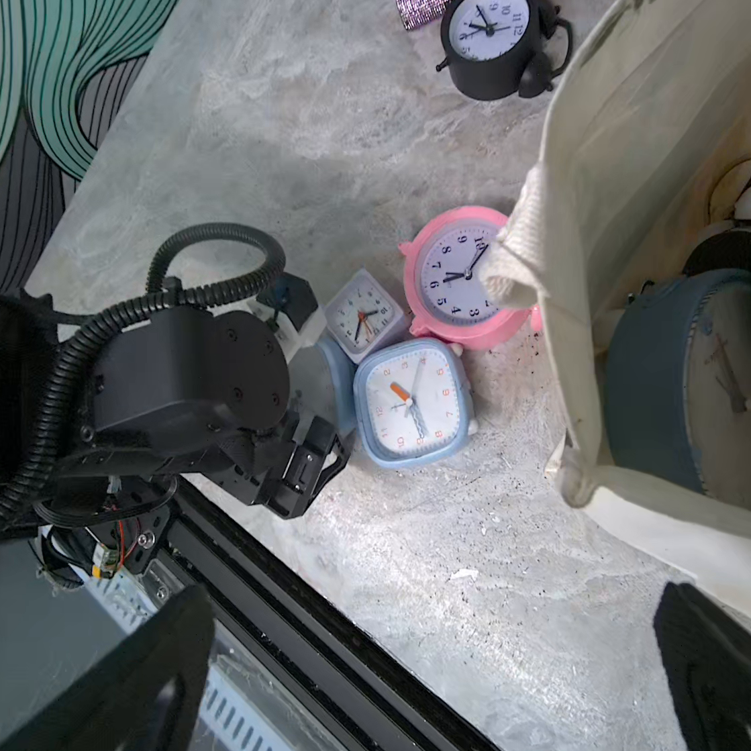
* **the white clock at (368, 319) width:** 61 mm.
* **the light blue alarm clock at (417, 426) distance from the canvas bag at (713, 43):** 276 mm.
